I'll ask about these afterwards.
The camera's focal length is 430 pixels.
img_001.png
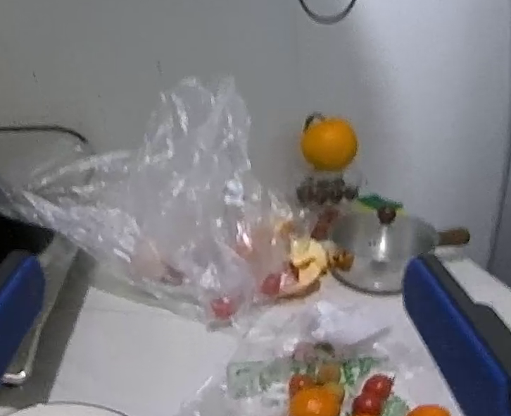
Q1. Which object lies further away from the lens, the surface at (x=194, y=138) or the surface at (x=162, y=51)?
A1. surface at (x=162, y=51)

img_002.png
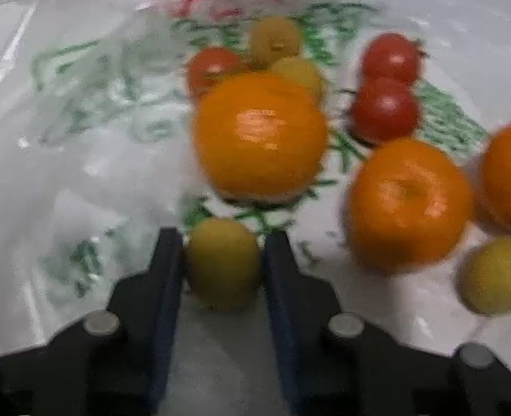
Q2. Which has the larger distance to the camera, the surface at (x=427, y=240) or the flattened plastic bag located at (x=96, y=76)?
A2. flattened plastic bag located at (x=96, y=76)

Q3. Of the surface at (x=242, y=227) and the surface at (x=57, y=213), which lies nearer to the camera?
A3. surface at (x=242, y=227)

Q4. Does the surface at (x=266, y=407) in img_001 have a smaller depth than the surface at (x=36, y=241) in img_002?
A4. no

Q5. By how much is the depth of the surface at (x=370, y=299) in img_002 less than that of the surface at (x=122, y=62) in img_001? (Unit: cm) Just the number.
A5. 56

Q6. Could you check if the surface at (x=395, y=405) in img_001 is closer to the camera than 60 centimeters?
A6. yes

